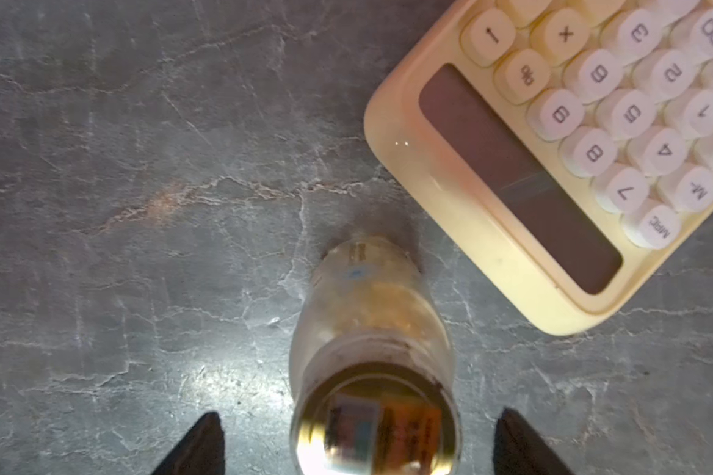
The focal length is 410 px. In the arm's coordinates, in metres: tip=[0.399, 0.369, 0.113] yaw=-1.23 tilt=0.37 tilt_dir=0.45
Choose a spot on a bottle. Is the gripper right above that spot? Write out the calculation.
Bottle: at (371, 358)
Going straight down, the gripper lands at: (350, 440)
Gap right in the image: about 0.004 m
Gap up in the image: about 0.019 m
Image right, in the arm's axes = (cos(yaw), sin(yaw)) = (cos(-1.23), sin(-1.23)) = (0.334, -0.942)
Image up, in the arm's axes = (-sin(yaw), cos(yaw)) = (0.942, 0.334)
Move = gap right * image right + gap up * image up = 0.004 * (0.334, -0.942) + 0.019 * (0.942, 0.334) = (0.019, 0.003) m
Goal = tip + move = (0.399, 0.369) + (0.019, 0.003) = (0.418, 0.372) m
Length of the move = sqrt(0.019^2 + 0.003^2) = 0.019 m
Lined up (within 0.02 m)? 0.019 < 0.02, so yes
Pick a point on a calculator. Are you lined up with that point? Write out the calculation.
Calculator: at (587, 104)
Going straight down, the gripper lands at: (350, 440)
Gap right in the image: about 0.087 m
Gap up in the image: about 0.080 m
Image right, in the arm's axes = (cos(yaw), sin(yaw)) = (cos(-1.23), sin(-1.23)) = (0.334, -0.942)
Image up, in the arm's axes = (-sin(yaw), cos(yaw)) = (0.942, 0.334)
Move = gap right * image right + gap up * image up = 0.087 * (0.334, -0.942) + 0.080 * (0.942, 0.334) = (0.104, -0.055) m
Goal = tip + move = (0.399, 0.369) + (0.104, -0.055) = (0.503, 0.314) m
Length of the move = sqrt(0.104^2 + (-0.055)^2) = 0.118 m
Lined up (within 0.02 m)? 0.118 >= 0.02, so no
